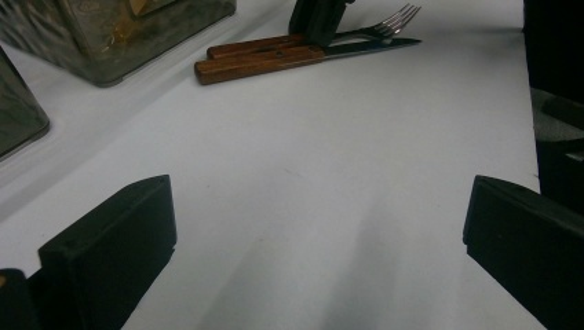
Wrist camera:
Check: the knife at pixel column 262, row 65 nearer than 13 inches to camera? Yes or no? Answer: yes
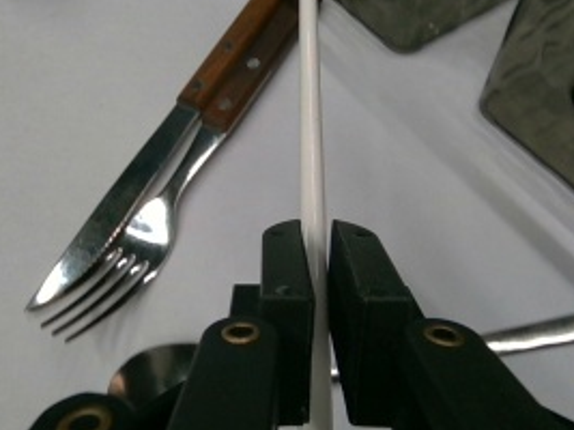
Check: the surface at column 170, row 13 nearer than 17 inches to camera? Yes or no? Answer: yes
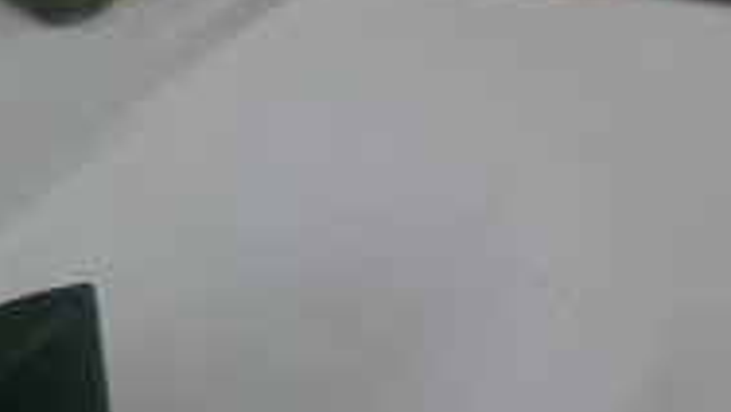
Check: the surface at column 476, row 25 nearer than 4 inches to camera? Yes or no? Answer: no
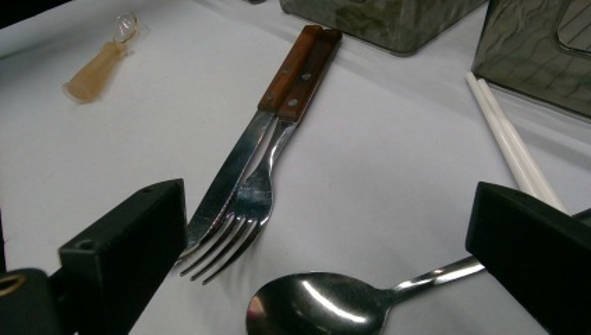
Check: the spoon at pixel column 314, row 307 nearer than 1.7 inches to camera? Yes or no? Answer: no
